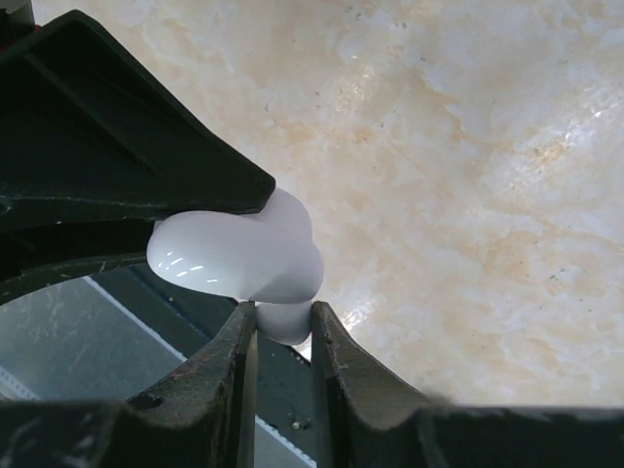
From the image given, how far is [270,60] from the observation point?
0.31 meters

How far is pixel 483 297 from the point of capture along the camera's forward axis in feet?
1.11

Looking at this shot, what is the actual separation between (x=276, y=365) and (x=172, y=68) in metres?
0.29

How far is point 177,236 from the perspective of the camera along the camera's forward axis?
128 mm

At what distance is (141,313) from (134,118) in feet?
1.30

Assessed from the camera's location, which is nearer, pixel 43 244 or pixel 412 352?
pixel 43 244

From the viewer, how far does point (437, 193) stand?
0.31 metres

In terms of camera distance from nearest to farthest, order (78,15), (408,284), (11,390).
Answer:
1. (78,15)
2. (408,284)
3. (11,390)

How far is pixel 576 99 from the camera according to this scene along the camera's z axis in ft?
0.85

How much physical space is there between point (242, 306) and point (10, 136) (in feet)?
0.26

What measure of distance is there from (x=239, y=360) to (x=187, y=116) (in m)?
0.09

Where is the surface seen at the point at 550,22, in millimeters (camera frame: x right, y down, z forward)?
(125, -111, 246)

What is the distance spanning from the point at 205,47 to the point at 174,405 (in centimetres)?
30.7

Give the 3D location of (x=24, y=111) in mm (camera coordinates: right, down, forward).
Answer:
(-82, -35, 128)

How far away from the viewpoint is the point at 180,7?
1.040ft

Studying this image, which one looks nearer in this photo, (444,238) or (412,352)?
(444,238)

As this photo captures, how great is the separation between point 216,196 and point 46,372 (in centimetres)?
66.4

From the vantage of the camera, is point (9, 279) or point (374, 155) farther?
point (374, 155)

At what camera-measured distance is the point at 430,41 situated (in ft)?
0.89

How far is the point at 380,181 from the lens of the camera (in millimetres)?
325

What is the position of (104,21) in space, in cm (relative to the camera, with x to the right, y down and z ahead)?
(-15.7, -16.0, 34.4)

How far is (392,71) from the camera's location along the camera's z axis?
28.7cm

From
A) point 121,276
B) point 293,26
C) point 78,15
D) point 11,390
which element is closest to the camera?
point 78,15
